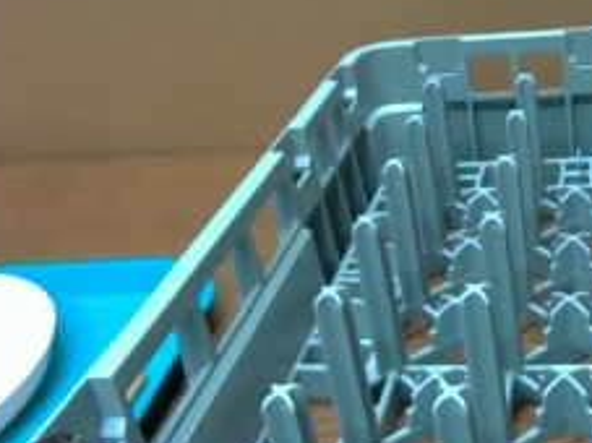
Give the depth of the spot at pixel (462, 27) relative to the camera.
58.5 centimetres.

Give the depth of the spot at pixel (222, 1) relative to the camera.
64.0 centimetres.

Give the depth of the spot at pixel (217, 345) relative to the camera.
35.6 centimetres.

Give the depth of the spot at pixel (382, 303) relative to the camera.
37.2 centimetres.

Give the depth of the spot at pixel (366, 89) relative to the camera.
52.0 centimetres.

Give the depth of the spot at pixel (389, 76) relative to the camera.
52.4 centimetres.

